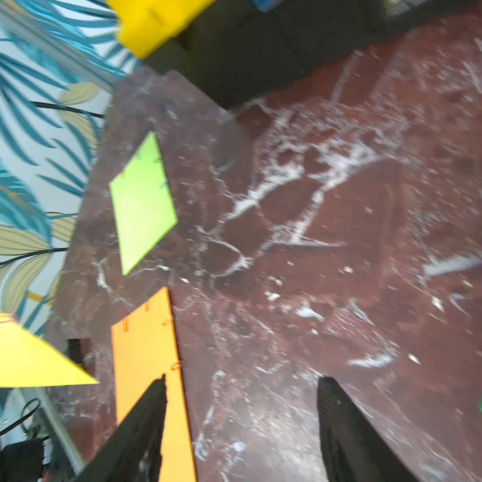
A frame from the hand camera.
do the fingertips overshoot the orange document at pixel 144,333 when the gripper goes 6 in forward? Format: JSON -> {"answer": false}
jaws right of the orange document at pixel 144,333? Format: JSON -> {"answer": true}
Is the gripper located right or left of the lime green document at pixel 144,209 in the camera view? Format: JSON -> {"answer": "right"}
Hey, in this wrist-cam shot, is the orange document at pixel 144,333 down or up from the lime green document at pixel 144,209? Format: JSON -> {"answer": "down"}
